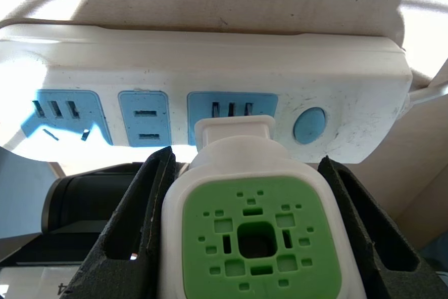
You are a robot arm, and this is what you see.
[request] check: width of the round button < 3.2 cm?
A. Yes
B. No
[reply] A
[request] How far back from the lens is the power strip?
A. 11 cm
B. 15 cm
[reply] B
